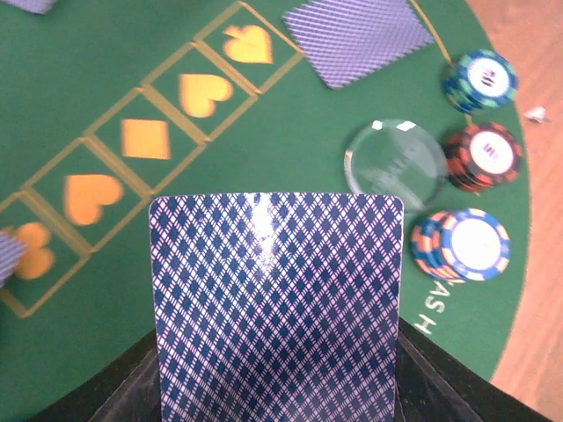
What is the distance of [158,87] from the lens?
212 mm

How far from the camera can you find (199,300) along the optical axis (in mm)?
74

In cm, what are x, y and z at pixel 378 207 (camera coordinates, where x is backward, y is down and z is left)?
(-7.5, -0.1, -2.1)

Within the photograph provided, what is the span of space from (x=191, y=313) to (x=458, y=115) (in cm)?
22.4

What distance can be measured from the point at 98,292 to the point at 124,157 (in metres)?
0.08

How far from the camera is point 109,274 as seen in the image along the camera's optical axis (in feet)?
0.62

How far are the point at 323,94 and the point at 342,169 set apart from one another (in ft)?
0.17

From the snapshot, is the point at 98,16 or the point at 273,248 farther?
the point at 98,16

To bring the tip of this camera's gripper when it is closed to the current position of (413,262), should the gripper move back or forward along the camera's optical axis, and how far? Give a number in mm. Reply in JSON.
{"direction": "forward", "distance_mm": 110}

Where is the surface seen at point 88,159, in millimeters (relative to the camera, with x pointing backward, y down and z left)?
(-199, -32, 111)

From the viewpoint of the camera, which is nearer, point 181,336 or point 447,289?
point 181,336

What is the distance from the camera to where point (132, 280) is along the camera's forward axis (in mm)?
188

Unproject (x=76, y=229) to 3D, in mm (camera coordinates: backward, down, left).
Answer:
(-191, 8, 114)

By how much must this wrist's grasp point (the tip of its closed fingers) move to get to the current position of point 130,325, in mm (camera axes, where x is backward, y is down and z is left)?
(-89, 25, 81)

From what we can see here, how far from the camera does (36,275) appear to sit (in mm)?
184

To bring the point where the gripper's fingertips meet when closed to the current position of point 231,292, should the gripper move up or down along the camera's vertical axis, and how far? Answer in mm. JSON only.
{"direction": "up", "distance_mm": 17}

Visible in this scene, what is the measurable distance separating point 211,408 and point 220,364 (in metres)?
0.01

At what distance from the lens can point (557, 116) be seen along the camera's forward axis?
0.783 feet

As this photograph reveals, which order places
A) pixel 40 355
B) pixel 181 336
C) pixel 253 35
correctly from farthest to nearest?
pixel 253 35
pixel 40 355
pixel 181 336

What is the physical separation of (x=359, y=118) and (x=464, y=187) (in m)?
0.08

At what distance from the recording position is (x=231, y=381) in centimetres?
7.8

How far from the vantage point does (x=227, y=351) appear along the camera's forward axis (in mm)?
77

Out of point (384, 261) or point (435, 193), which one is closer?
point (384, 261)

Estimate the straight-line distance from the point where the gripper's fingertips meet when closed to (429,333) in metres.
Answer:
0.14

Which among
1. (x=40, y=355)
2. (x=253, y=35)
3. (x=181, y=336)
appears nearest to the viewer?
(x=181, y=336)

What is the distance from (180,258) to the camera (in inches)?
2.89

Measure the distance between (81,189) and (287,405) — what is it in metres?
0.17
